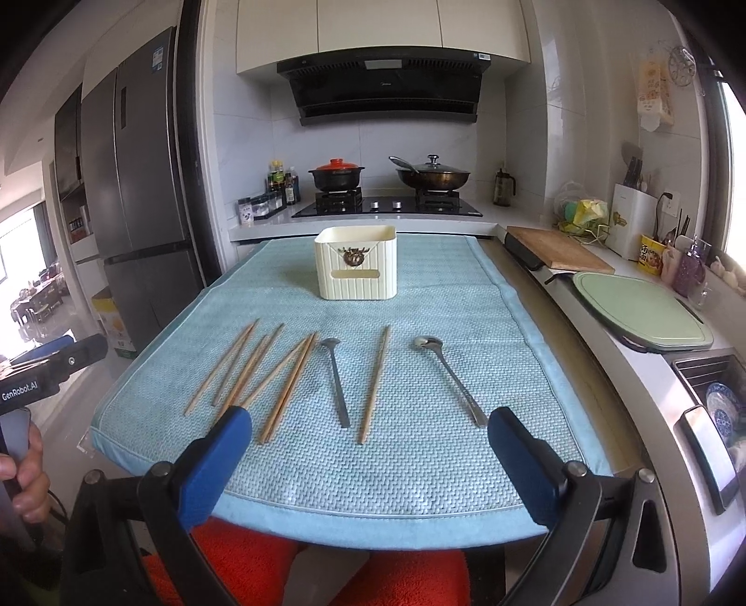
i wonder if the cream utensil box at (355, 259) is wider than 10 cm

yep

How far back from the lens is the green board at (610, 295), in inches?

Looks like 16.3 in.

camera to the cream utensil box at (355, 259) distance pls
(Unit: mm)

About 537 mm.

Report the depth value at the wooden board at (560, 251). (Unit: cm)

About 59.9 cm from the camera.

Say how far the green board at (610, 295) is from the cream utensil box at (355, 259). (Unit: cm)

I get 51.9 cm.

